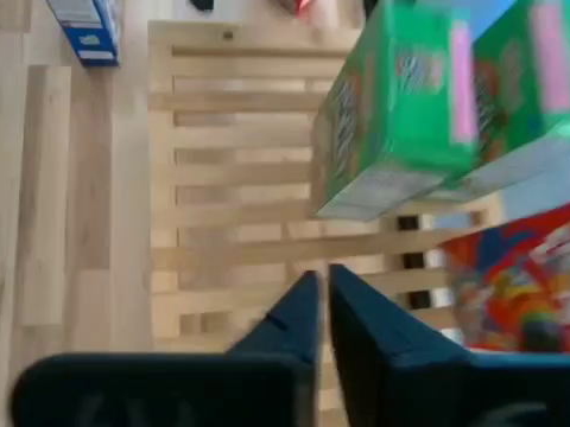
**Could you tell me how far apart the spot at (x=119, y=174) and the spot at (x=127, y=247) really are, in metres? Roughly is fine.**
0.08 m

**Estimate how far from the lens the spot at (x=16, y=191) is. I need it in metres. Roughly is fine.**
0.39 m

**Is the spot at (x=229, y=339) nearer the camera than the spot at (x=512, y=368) is?**
nope

**Please tell me the depth of the spot at (x=119, y=174) as seen from the camera. I need it in metres. Roughly is fine.**
0.41 m

**Ranking the spot at (x=322, y=142) and the spot at (x=127, y=247) by distance from the camera, which comes out farther?**
the spot at (x=127, y=247)

**Estimate the distance between the camera and the spot at (x=178, y=281). I need it in metres. Roughly is fine.**
0.24 m

**Could you work out the distance between the spot at (x=229, y=339) and the spot at (x=16, y=191), in metres? Roughly is fine.**
0.30 m

